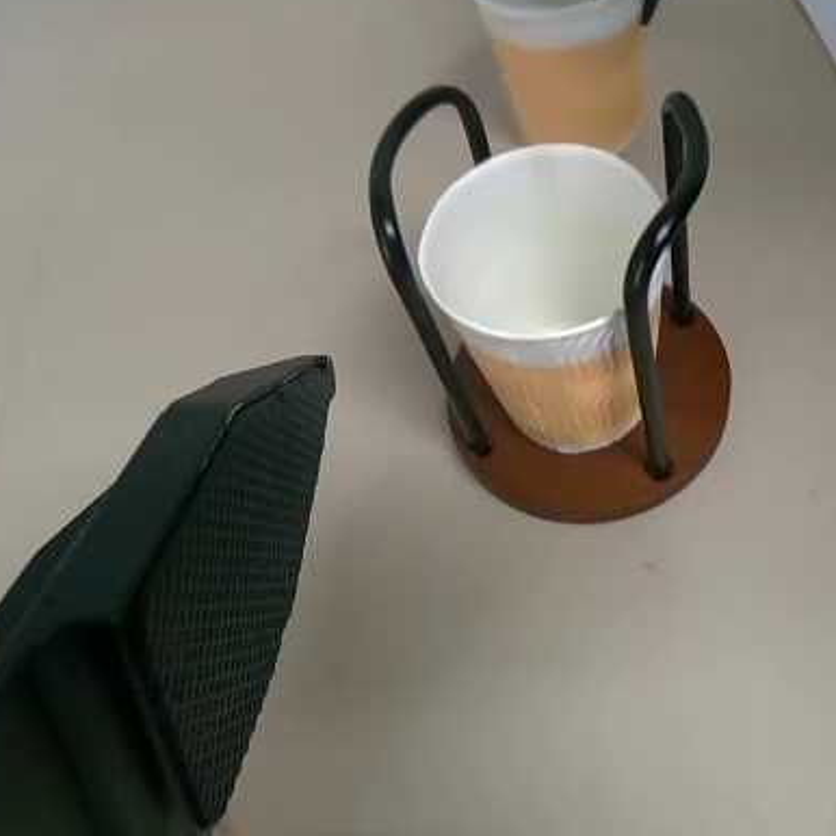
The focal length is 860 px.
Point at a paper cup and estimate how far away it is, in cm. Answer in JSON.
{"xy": [566, 44], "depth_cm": 33.5}
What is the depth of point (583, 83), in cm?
35.3
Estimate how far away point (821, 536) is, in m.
0.28
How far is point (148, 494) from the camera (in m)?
0.07
